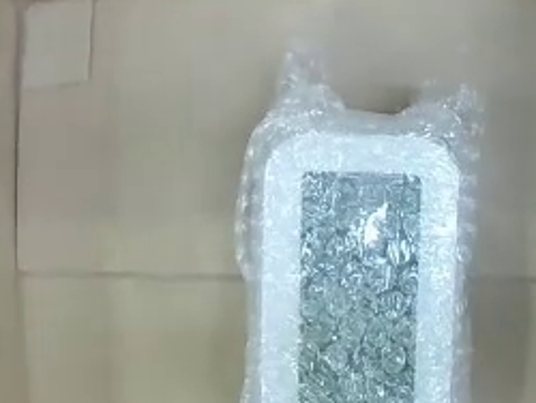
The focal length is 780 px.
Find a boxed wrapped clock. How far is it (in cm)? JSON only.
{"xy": [361, 335], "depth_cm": 26.6}
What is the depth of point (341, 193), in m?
0.263
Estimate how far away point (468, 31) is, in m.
0.309
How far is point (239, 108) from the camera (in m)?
0.316
